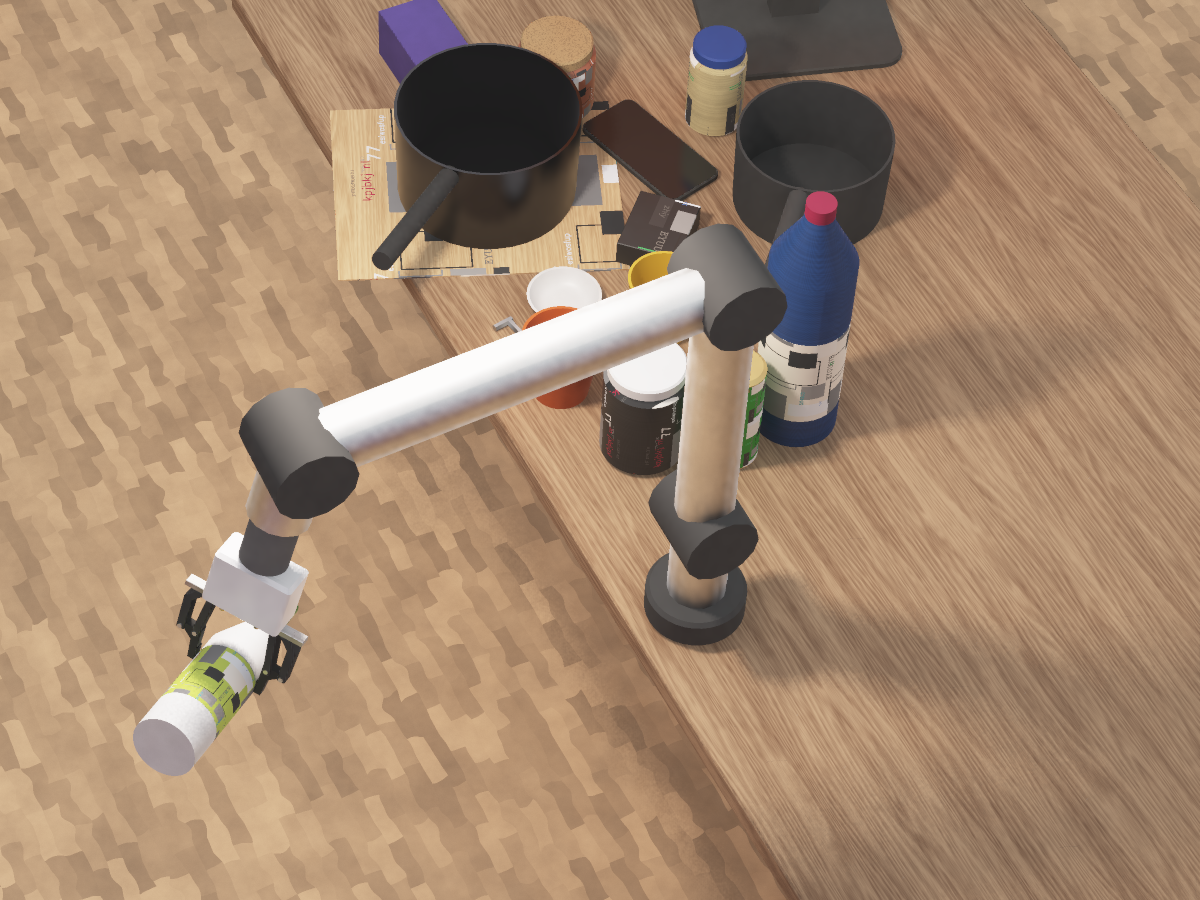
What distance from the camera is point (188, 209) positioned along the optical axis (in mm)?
4261

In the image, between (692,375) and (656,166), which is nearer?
(692,375)

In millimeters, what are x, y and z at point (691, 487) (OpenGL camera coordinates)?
(84, -34, -2918)

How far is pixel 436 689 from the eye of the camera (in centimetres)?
377.6

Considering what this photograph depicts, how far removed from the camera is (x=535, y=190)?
10.958 ft

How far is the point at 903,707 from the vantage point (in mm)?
3032

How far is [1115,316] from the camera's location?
11.046 feet

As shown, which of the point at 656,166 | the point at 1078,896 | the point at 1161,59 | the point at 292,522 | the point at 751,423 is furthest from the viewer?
the point at 1161,59

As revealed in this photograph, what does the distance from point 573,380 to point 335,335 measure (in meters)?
1.462

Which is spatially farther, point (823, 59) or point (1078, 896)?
point (823, 59)

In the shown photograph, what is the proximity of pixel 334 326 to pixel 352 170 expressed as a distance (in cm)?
70.0

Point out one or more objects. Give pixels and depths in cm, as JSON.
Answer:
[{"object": "bowl", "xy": [563, 289], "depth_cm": 335.4}, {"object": "phone", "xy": [650, 151], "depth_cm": 348.2}]

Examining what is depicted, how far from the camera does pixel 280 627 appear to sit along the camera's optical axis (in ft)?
9.033

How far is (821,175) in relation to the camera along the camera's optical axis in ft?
11.411

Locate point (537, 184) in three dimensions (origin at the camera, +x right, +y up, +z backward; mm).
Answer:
(-66, 279, -3335)

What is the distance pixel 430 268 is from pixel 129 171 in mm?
1055

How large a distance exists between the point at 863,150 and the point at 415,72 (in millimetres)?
498

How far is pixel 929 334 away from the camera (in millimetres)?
3340
